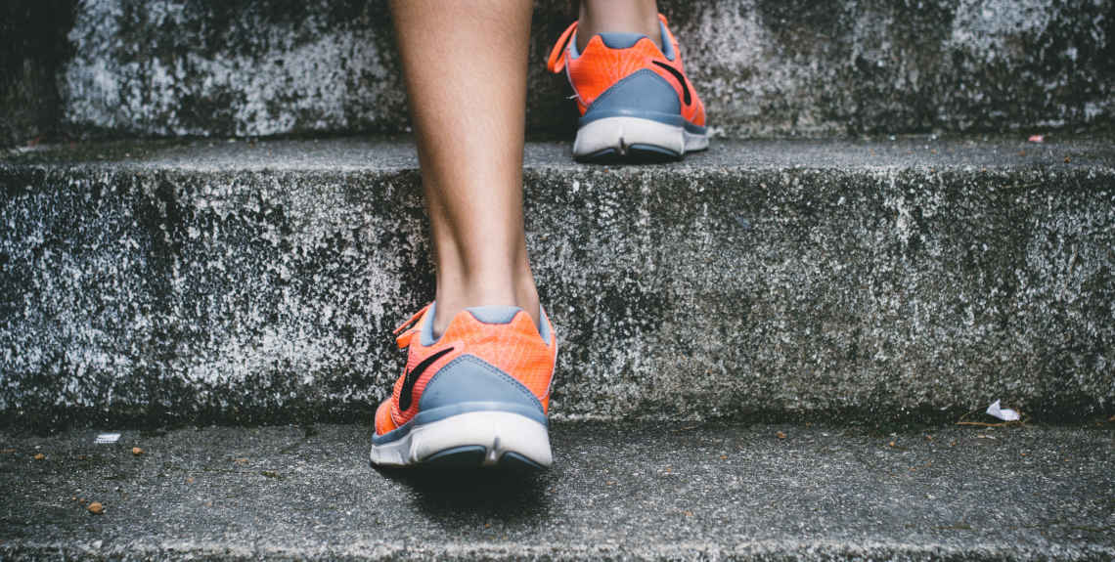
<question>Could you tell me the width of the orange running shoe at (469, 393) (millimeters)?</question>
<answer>Somewhere near 105 millimeters.</answer>
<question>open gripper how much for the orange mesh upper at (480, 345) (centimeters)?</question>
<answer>I'd estimate 7.5 centimeters.</answer>
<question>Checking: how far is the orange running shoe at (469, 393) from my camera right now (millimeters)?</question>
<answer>It's 455 millimeters away.</answer>
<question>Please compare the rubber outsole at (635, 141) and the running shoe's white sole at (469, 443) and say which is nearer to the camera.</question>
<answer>The running shoe's white sole is closest.</answer>
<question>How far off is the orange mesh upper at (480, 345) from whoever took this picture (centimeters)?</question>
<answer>That's 47.3 centimeters.</answer>
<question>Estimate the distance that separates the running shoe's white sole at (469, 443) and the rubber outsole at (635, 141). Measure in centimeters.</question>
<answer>Close to 27.1 centimeters.</answer>
